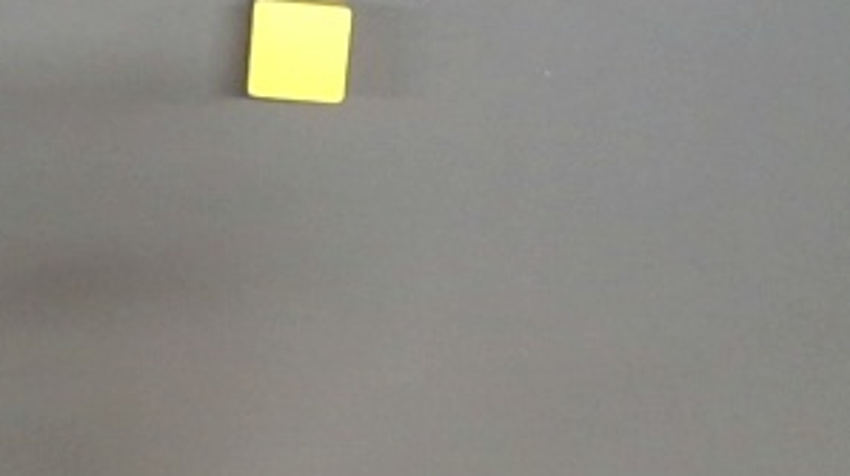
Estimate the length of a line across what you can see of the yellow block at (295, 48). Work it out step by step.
Physical size ≈ 5.0 cm
Endpoints: (252, 45), (349, 53)
Size in pixels = √((349 - 252)² + (53 - 45)²) = 97 px
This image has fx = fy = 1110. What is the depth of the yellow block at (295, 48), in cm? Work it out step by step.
Depth = focal length × physical size / size in pixels = 1110 × 5.0 / 97 = 57.2 cm
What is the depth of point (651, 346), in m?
0.662
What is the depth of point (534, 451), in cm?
68.2
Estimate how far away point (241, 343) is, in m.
0.662
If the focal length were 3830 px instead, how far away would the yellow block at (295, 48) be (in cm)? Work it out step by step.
Depth = focal length × physical size / size in pixels = 3830 × 5.0 / 97 = 197.4 cm
